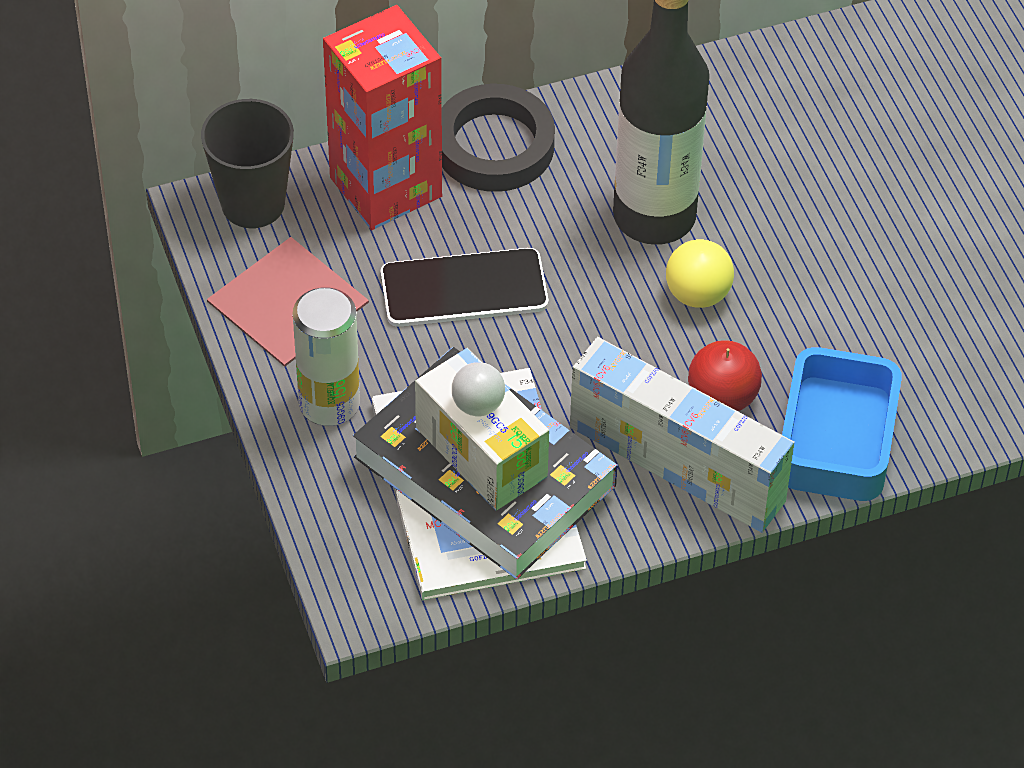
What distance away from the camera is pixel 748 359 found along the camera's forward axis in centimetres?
272.9

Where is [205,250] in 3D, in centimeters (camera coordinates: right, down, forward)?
(-27.5, -12.0, 286.1)

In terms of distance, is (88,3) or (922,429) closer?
(922,429)

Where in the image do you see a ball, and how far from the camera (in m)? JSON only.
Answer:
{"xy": [478, 389], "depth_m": 2.582}

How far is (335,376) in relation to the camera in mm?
2687

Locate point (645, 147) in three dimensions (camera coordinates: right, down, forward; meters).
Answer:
(0.116, -0.205, 2.769)

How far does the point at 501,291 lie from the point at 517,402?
0.742 feet

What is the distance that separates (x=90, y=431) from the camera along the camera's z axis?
353.9cm

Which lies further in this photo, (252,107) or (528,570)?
(252,107)

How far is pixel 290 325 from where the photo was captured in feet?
9.21

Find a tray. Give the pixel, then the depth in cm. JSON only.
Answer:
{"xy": [841, 422], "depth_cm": 275.4}

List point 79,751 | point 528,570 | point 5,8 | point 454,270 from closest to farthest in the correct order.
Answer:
1. point 528,570
2. point 454,270
3. point 79,751
4. point 5,8

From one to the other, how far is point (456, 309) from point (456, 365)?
0.579 feet

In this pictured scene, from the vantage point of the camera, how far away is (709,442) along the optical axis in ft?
8.65

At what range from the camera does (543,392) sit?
2.77 m

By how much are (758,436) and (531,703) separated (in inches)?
30.79

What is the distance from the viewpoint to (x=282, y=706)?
131.24 inches

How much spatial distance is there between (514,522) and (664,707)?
754mm

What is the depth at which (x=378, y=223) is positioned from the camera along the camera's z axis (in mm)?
2874
